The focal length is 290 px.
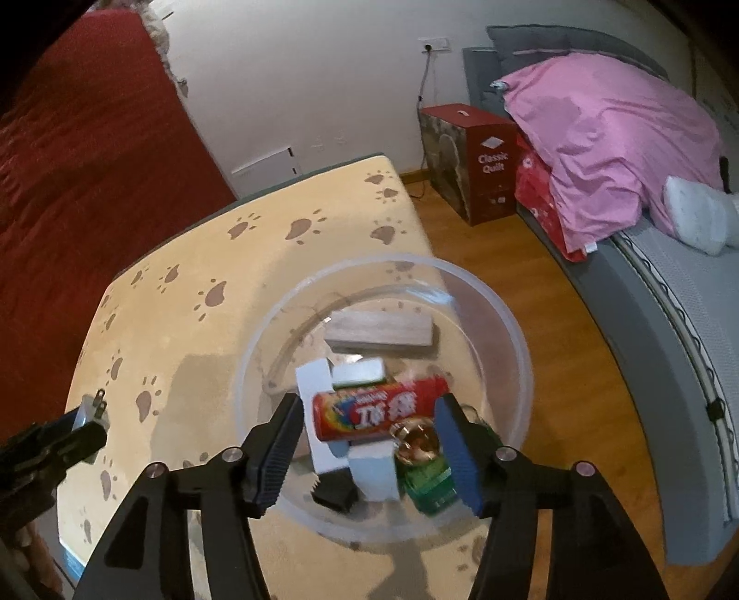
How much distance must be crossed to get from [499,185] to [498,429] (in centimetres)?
132.0

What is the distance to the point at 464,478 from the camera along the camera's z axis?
0.248 ft

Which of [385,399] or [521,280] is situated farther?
[521,280]

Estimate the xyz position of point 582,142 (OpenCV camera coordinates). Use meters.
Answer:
(0.706, -0.614, 0.604)

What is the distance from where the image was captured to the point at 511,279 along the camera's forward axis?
1.076 meters

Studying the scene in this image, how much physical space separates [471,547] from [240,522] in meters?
0.168

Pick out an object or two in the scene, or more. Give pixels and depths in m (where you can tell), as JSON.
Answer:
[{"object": "wooden block", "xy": [381, 330], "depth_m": 0.233}, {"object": "red carton", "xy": [476, 161], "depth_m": 1.032}, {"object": "gold cap", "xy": [417, 441], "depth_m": 0.163}, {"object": "pink duvet", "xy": [610, 138]}, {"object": "red tube", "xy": [381, 408], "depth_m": 0.173}, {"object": "white box", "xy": [309, 380], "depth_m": 0.221}]

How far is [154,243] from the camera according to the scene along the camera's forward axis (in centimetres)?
78.4

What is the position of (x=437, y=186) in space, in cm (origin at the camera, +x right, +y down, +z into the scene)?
(38.3, -81.2, 148.4)

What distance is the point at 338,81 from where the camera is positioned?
3.589ft

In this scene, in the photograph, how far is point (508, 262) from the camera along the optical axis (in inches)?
44.27

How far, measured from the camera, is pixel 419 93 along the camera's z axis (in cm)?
116.8

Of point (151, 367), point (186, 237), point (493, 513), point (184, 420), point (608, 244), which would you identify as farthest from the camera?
point (608, 244)

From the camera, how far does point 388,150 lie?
145.2 cm

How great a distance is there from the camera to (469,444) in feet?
0.264

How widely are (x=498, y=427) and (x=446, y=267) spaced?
13.3 cm

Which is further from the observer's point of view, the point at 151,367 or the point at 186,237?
the point at 186,237

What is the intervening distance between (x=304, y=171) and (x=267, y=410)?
1664 millimetres
